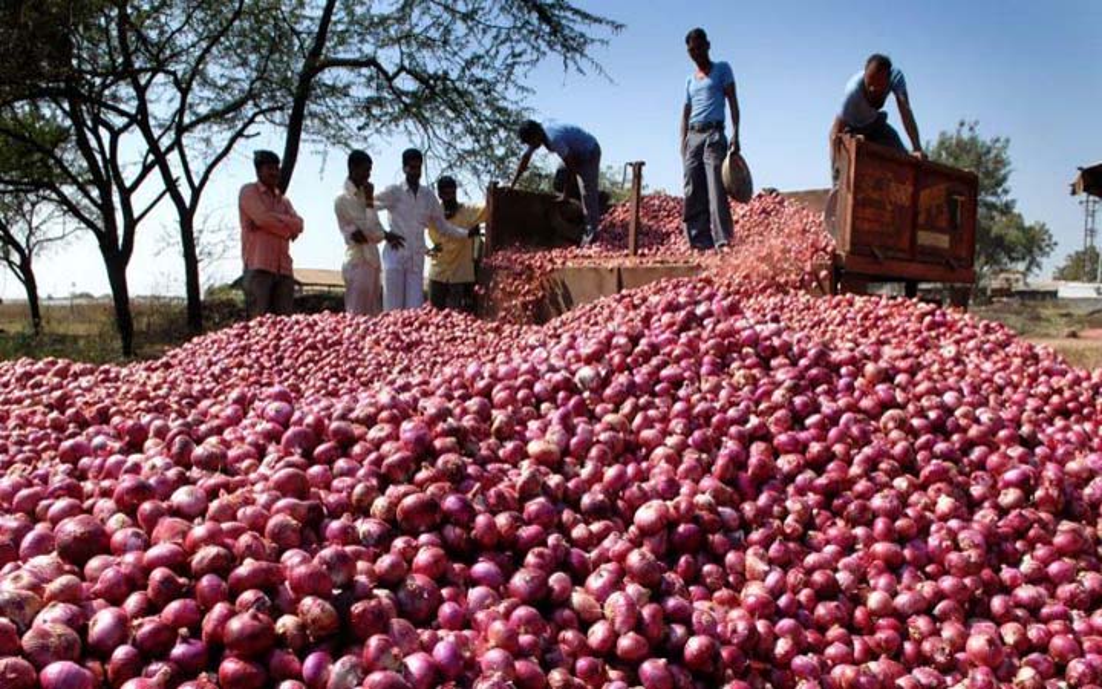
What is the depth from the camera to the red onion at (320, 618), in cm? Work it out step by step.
Opposite edges: (308, 596), (329, 636)
Physical span across the line of sight ≈ 8.2 cm
Apparent span = √((329 − 308)² + (636 − 596)²) = 45 px
Focal length ≈ 820 px
Depth = focal length × physical span ÷ apparent span = 820 × 8.2 ÷ 45 = 149.4 cm
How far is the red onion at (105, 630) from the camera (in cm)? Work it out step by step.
Opposite edges: (108, 606), (108, 655)
Physical span across the line of sight ≈ 8.3 cm
Apparent span = 655 − 606 = 49 px
Depth = focal length × physical span ÷ apparent span = 820 × 8.3 ÷ 49 = 138.9 cm
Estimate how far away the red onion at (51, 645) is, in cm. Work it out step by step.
Opposite edges: (21, 645), (81, 645)
Physical span across the line of sight ≈ 9.9 cm
Apparent span = 81 − 21 = 60 px
Depth = focal length × physical span ÷ apparent span = 820 × 9.9 ÷ 60 = 135.3 cm
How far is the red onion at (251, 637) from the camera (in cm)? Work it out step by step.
Opposite edges: (221, 634), (275, 634)
Physical span across the line of sight ≈ 9.2 cm
Apparent span = 275 − 221 = 54 px
Depth = focal length × physical span ÷ apparent span = 820 × 9.2 ÷ 54 = 139.7 cm
